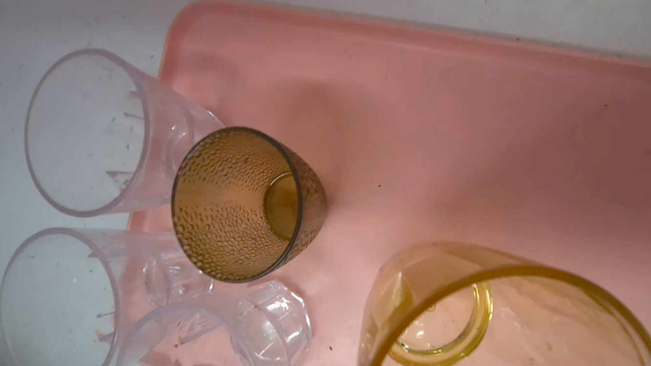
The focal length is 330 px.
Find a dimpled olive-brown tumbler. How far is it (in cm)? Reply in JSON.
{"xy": [249, 195], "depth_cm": 22.8}
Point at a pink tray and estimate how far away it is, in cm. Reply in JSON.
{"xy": [572, 159], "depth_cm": 20.3}
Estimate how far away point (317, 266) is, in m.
0.237
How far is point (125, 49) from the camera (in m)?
0.282
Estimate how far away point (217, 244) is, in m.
0.190
